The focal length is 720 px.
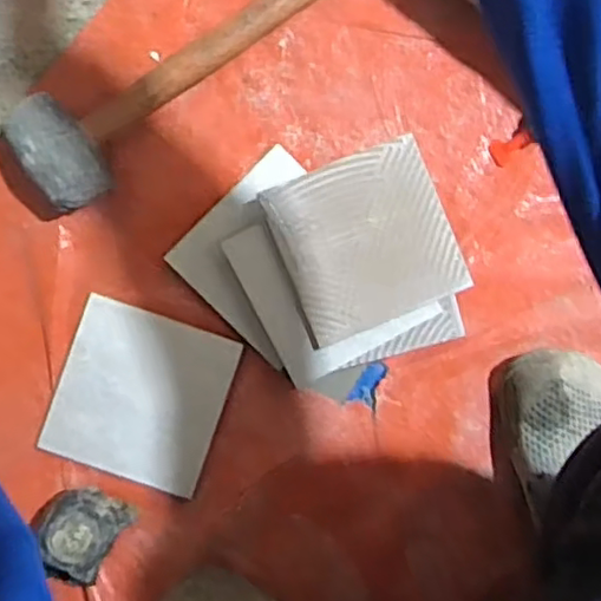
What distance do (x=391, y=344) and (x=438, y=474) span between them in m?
0.129

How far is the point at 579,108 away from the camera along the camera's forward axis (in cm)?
26.1

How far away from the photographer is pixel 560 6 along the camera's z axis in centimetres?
25.3

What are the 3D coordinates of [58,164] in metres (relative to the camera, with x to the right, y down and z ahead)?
(-0.205, -0.117, 0.628)

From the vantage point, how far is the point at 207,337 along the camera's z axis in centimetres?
68.2

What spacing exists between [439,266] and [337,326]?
0.347 feet

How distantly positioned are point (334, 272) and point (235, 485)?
0.223 meters

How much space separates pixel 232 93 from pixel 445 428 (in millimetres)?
371

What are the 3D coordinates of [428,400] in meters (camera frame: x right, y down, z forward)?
(0.120, 0.093, 0.675)

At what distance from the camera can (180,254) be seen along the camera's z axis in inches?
26.34

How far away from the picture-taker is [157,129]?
0.669 meters

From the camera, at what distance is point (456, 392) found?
26.44 inches

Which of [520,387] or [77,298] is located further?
[77,298]

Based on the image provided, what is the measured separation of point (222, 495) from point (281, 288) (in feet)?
0.666

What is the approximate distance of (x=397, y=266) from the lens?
63.2 centimetres

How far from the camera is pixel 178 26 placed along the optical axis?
676mm

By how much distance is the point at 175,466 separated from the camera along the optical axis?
691 millimetres

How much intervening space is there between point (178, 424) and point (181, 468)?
0.132ft

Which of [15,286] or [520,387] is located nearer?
[520,387]

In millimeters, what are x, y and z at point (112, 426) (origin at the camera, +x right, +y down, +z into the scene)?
(-169, 114, 687)
